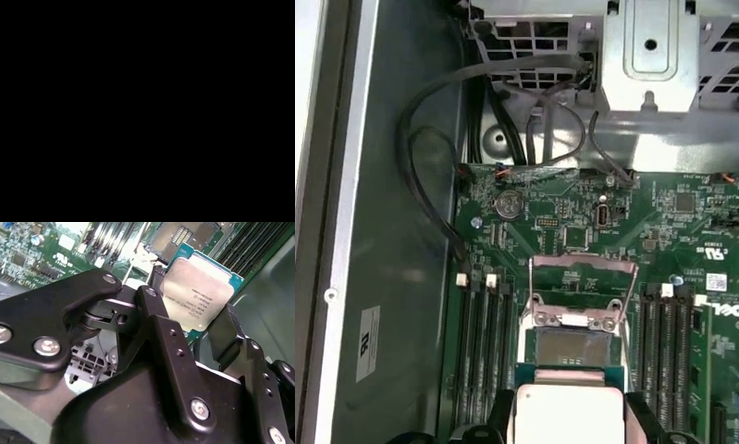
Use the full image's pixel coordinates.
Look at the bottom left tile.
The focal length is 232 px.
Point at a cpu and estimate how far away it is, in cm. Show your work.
Position in the image: (201, 291)
Edges: (164, 277), (219, 312)
Size in the image = √((219 − 164)² + (312 − 277)²) = 65 px
Actual size ≈ 4.3 cm
Distance from the camera = focal length × actual size / size in the image = 232 × 4.3 / 65 = 15.3 cm
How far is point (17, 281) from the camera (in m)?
0.26
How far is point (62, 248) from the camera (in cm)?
23.5
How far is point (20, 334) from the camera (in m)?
0.06
